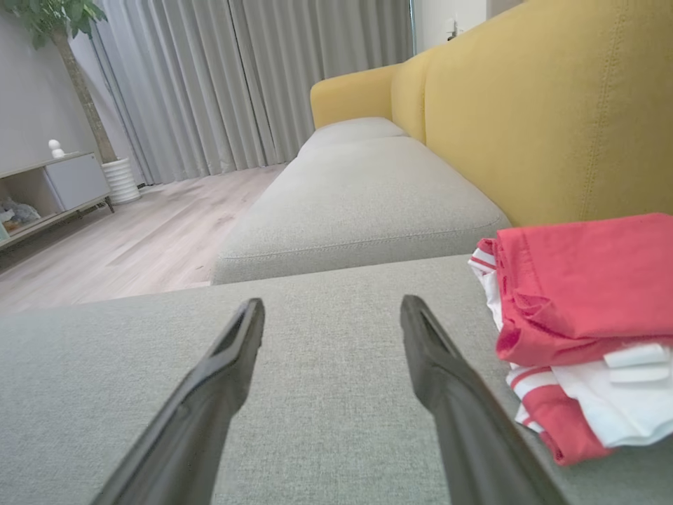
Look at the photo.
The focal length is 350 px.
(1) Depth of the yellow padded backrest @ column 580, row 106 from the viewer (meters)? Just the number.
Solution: 0.47
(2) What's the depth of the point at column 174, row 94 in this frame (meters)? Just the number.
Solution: 3.46
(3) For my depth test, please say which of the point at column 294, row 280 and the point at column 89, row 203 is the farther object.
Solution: point at column 89, row 203
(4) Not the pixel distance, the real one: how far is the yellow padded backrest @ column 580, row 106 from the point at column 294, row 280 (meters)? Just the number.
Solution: 0.44
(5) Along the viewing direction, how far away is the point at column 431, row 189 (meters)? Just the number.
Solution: 0.70
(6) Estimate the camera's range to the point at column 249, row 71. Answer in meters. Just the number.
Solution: 3.37
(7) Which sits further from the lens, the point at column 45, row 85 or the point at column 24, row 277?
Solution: point at column 45, row 85
